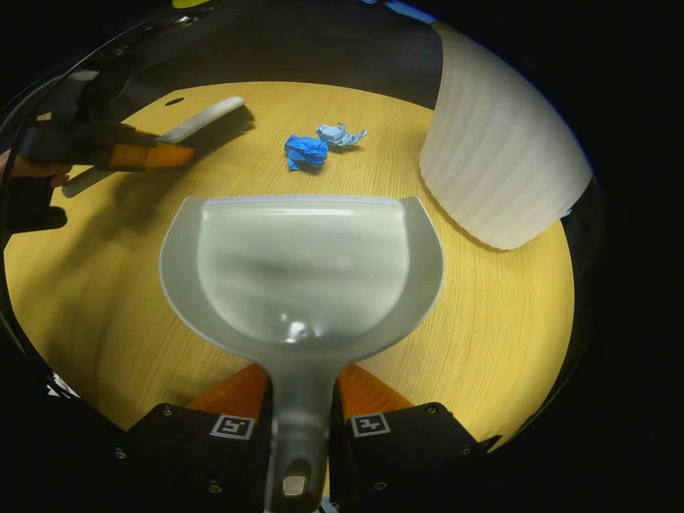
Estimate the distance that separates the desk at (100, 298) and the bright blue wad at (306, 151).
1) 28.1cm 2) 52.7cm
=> 1
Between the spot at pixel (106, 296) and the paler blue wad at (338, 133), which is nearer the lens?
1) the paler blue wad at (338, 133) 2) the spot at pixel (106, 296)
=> 2
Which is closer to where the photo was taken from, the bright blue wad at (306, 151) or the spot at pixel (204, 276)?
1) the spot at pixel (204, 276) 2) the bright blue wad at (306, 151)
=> 1
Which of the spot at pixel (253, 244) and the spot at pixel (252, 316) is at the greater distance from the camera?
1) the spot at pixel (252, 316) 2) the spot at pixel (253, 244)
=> 2
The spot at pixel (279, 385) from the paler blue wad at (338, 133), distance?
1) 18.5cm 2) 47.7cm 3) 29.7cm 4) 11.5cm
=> 3
